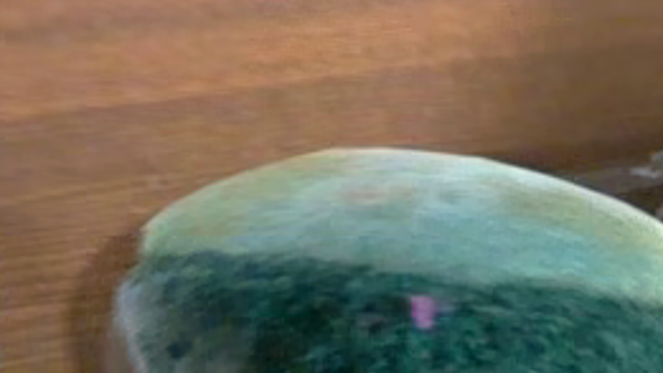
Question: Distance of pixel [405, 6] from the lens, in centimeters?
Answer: Its depth is about 43 cm.

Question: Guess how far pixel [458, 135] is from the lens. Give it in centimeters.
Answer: Pixel [458, 135] sits about 43 cm away.

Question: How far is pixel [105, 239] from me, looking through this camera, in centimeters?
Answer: About 38 cm.

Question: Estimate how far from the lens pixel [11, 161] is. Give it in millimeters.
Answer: 380 mm.

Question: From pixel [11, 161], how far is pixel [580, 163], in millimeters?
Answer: They're about 279 mm apart.

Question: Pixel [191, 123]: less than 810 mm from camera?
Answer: yep

